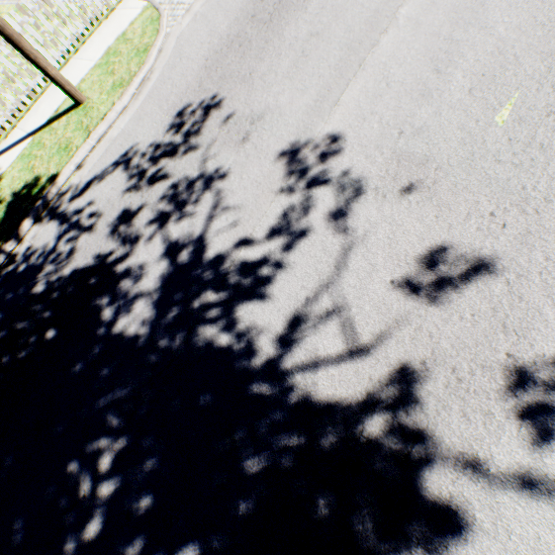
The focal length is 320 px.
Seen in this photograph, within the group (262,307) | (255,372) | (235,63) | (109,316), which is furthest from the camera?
(235,63)

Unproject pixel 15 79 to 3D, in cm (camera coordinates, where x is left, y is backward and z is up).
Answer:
(614, -765, 466)

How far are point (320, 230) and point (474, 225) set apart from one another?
1.57 metres

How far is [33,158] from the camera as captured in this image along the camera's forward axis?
22.2 feet

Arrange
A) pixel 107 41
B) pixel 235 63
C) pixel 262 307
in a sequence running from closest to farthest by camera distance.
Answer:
1. pixel 262 307
2. pixel 235 63
3. pixel 107 41

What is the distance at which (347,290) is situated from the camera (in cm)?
325

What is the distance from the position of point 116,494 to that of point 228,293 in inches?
93.3

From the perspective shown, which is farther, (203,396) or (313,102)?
(313,102)

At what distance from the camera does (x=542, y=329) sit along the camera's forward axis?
2.50 m

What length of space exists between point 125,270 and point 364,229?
3.38m

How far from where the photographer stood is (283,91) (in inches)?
187

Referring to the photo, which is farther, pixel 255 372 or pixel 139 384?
pixel 139 384

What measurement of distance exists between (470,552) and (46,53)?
11607 millimetres

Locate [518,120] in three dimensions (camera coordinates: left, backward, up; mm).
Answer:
(-2554, -3195, 1663)

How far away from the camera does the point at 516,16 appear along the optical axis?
366 cm

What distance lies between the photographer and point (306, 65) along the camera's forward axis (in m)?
4.76

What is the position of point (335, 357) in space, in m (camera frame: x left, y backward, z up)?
(-0.57, -3.06, -0.77)

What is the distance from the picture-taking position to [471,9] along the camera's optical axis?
13.0 ft

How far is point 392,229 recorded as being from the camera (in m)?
3.30

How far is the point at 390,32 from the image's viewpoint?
171 inches

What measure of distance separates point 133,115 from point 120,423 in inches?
215

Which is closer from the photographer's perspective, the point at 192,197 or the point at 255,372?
the point at 255,372

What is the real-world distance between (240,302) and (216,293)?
0.38m
